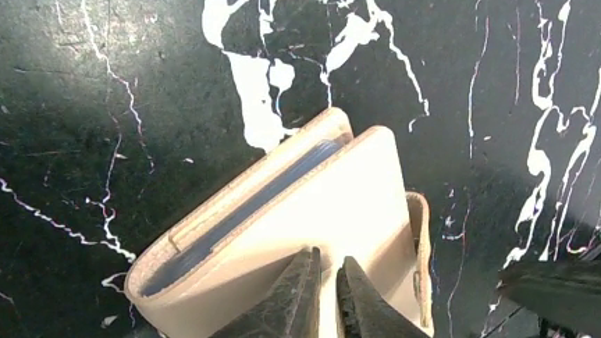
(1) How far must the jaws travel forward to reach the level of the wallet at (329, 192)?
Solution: The wallet at (329, 192) is 0.4 inches ahead.
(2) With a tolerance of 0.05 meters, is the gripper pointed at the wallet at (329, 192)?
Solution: Yep.
